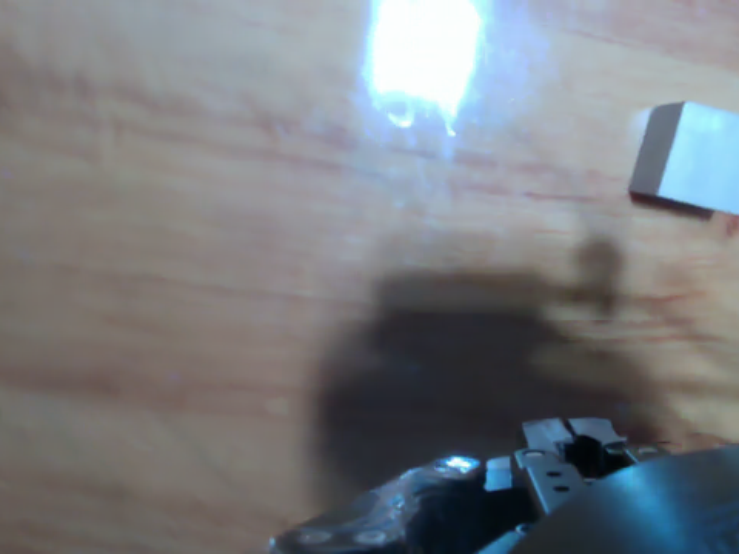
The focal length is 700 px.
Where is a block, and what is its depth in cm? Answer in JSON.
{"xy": [704, 145], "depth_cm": 36.3}
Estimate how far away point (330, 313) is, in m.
0.423
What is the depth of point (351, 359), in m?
0.428
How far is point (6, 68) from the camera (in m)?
0.389
